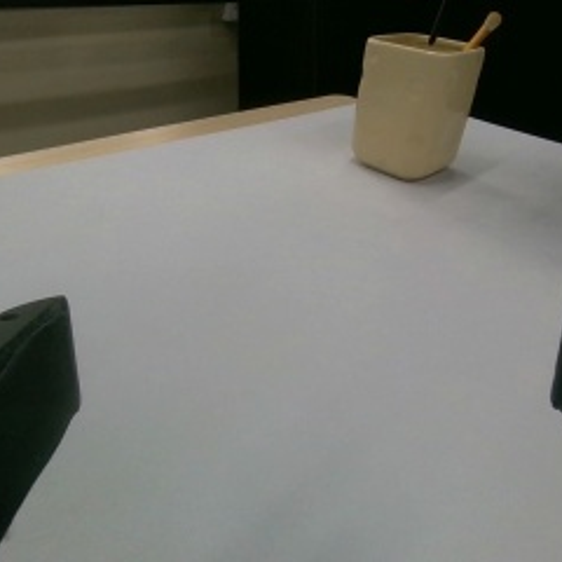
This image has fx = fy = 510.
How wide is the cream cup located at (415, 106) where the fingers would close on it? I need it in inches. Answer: Approximately 3.8 inches
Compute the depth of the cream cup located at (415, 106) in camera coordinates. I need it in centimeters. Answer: Approximately 42.2 centimeters
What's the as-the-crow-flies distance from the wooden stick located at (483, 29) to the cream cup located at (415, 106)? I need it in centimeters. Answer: Approximately 9.4 centimeters
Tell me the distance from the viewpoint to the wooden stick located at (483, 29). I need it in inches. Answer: Approximately 17.0 inches
